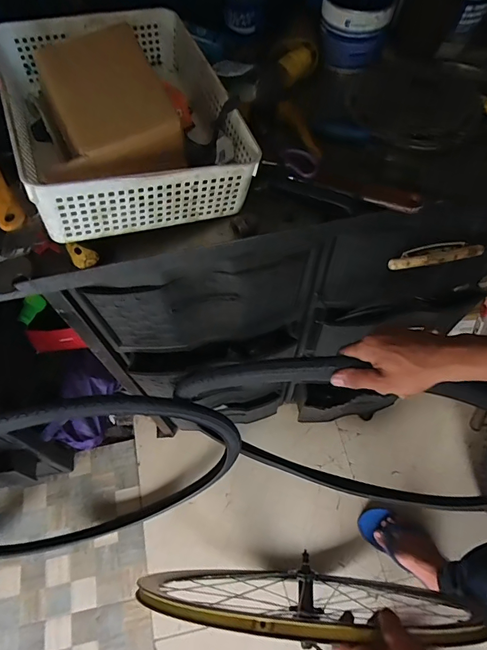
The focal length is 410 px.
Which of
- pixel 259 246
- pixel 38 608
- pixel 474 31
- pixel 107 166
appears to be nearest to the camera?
pixel 107 166

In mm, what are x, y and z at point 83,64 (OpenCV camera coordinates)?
(-172, -278, 429)

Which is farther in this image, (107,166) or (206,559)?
(206,559)

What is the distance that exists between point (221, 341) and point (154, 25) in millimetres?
483

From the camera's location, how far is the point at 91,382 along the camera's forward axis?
3.371ft

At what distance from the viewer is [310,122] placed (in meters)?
0.55

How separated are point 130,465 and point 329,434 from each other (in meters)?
0.59

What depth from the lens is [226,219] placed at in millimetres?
494

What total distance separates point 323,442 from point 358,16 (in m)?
1.00

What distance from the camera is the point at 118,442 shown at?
3.989ft

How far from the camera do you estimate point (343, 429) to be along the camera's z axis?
1.21 metres

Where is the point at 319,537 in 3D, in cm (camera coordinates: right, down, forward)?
(20.5, 57.3, 110.4)

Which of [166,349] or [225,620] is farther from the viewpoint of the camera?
[166,349]

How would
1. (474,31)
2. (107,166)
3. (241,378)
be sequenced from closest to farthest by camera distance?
(107,166), (241,378), (474,31)

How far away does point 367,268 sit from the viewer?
0.61m

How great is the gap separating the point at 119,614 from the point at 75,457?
42.0 centimetres

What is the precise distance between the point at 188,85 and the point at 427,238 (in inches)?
16.08

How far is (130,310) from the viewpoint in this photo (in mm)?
568

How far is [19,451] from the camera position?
94.0cm

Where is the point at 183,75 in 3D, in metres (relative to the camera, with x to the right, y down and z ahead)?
(-0.088, -0.368, 0.594)

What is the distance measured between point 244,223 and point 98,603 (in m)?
1.05

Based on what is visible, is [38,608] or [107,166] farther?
[38,608]

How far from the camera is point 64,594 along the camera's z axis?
3.390 ft
